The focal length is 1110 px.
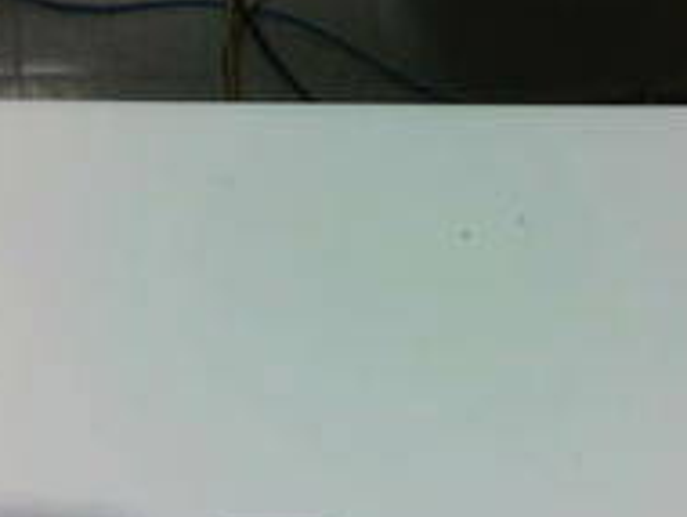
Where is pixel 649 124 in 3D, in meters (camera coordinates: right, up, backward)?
(0.092, 0.040, -0.331)

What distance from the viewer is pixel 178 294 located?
1.088ft

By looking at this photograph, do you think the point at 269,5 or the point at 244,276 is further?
the point at 269,5

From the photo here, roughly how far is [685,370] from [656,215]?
0.047 metres

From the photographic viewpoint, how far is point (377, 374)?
329 mm

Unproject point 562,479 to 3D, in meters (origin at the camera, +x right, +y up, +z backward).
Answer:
(0.065, -0.065, -0.326)

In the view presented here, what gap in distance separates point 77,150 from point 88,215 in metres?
0.020

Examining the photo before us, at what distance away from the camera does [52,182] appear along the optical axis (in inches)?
13.12

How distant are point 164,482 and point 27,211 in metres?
0.090

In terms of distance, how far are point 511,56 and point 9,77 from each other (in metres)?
0.605

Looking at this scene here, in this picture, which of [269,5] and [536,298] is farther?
[269,5]

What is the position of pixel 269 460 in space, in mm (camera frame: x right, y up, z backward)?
(-22, -60, -329)

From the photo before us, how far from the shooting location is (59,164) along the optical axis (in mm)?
333

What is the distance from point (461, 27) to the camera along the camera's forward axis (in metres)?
1.042

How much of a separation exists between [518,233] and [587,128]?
1.48 inches

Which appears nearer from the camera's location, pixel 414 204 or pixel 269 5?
pixel 414 204

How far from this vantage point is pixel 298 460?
329 mm

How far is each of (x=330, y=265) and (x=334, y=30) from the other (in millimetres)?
1018

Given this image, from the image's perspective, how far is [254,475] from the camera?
329 mm

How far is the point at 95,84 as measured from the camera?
4.323 ft

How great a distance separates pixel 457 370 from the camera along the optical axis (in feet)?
1.078
